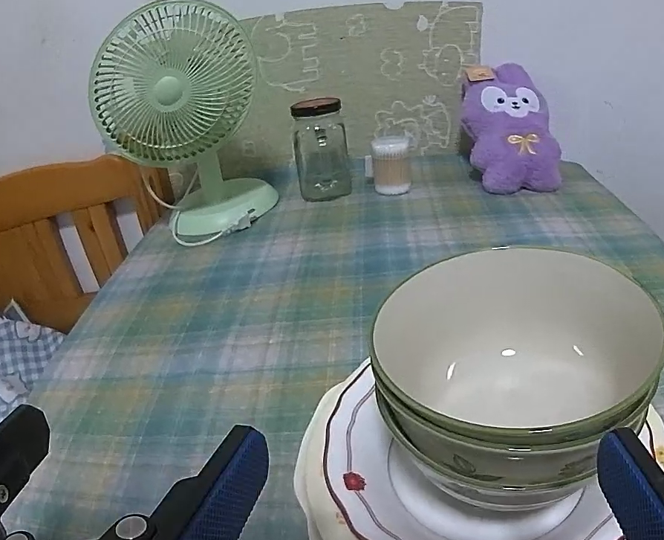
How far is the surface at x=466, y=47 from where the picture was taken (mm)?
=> 654 mm
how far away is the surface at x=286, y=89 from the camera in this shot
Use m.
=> 0.717 m
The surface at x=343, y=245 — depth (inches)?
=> 21.1 in
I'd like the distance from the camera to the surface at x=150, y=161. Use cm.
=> 55.5 cm
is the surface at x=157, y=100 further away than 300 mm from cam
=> yep
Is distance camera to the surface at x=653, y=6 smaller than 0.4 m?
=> nope
